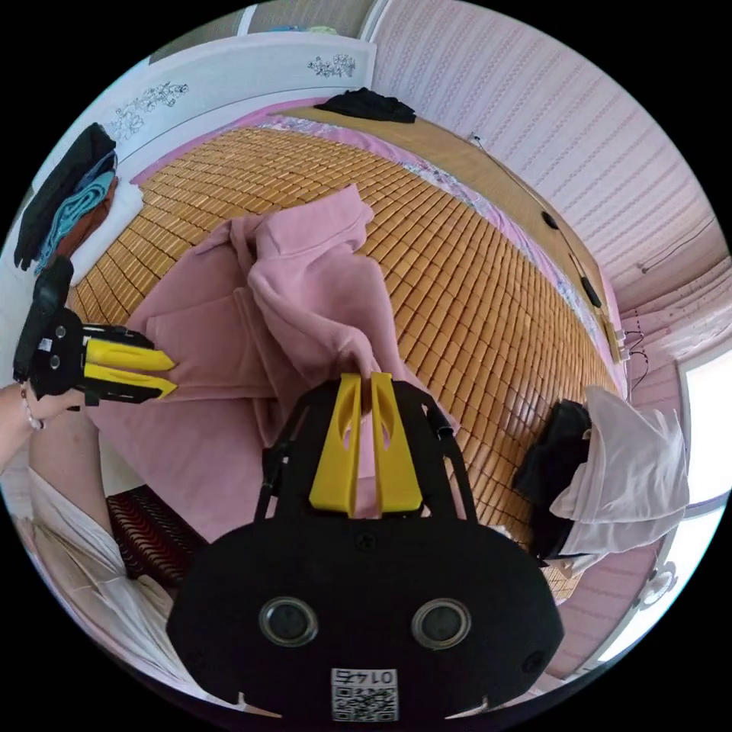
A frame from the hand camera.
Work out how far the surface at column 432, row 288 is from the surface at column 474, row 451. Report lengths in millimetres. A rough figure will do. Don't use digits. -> two hundred ninety millimetres
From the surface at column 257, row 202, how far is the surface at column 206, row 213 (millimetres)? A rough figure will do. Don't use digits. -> one hundred fourteen millimetres
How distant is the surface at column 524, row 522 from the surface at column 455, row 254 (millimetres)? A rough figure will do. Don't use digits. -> five hundred eighty-four millimetres
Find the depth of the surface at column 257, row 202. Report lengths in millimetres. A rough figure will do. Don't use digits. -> three hundred twenty millimetres
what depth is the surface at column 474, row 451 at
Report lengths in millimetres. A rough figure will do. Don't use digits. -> three hundred six millimetres
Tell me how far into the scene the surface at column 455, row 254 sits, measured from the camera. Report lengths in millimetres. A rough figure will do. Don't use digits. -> four hundred millimetres
